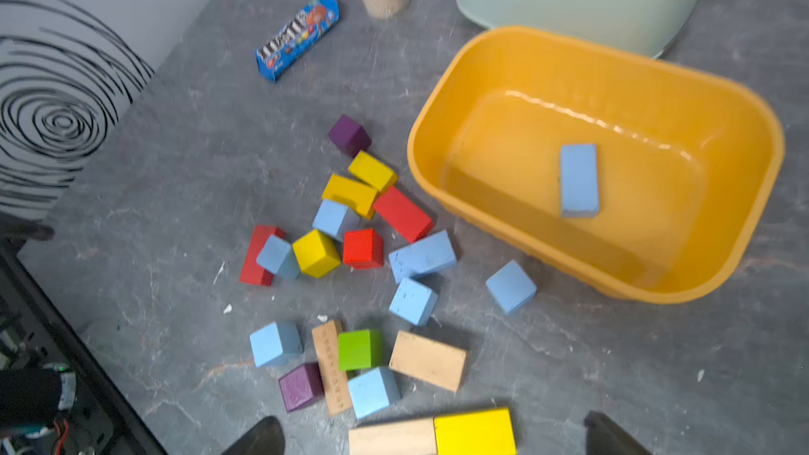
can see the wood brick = yes
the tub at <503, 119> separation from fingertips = 0.30 metres
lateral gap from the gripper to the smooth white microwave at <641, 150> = not in frame
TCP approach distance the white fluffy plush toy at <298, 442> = no white fluffy plush toy in view
